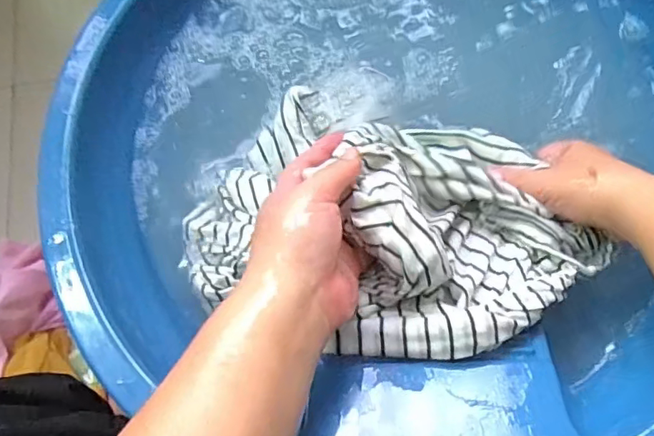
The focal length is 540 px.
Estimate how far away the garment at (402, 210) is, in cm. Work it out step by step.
Endpoints: (224, 175), (606, 265)
Physical span ≈ 26.5 cm
Apparent span = √((606 − 224)² + (265 − 175)²) = 392 px
Distance from the camera = focal length × physical span / apparent span = 540 × 26.5 / 392 = 36.5 cm
